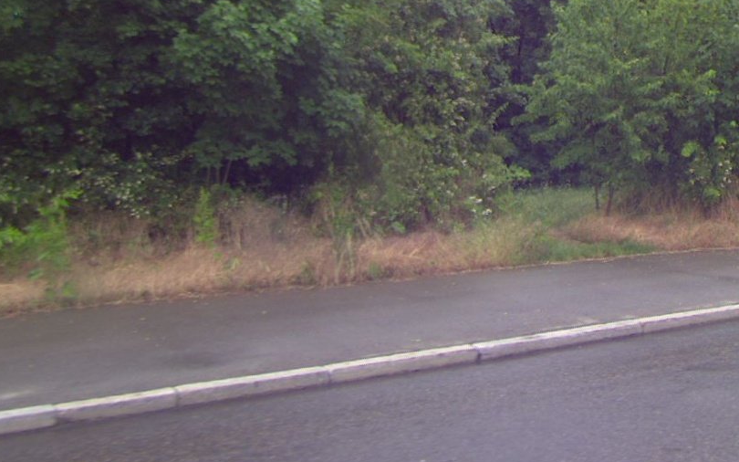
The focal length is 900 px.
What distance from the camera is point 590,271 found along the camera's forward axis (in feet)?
32.8

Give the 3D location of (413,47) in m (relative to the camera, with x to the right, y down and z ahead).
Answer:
(0.64, -2.57, 13.00)

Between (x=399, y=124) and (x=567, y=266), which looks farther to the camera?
(x=399, y=124)

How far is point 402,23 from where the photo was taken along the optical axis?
44.0ft

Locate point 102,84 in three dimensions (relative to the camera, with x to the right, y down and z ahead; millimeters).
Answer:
(-3202, -1751, 11592)

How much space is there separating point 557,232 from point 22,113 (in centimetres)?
718

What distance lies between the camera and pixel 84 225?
11.9 metres

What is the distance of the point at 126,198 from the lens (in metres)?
11.8

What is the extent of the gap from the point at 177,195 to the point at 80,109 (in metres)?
1.61

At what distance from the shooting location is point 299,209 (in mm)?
12845

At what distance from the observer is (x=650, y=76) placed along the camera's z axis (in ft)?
42.2

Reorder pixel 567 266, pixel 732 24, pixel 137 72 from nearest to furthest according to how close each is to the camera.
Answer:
1. pixel 567 266
2. pixel 137 72
3. pixel 732 24

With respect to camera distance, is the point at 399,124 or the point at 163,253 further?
the point at 399,124

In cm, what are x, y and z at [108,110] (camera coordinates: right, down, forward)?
(-329, -151, 1216)

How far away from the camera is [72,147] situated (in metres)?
12.0

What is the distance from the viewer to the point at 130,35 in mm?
11936

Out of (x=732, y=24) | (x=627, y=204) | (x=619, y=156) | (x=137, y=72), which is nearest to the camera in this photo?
(x=137, y=72)

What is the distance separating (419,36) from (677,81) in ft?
14.8

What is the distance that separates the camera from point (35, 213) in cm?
1058

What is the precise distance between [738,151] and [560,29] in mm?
3599

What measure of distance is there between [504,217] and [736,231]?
13.5 feet

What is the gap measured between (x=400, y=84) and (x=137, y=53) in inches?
146

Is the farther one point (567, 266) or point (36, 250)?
point (567, 266)
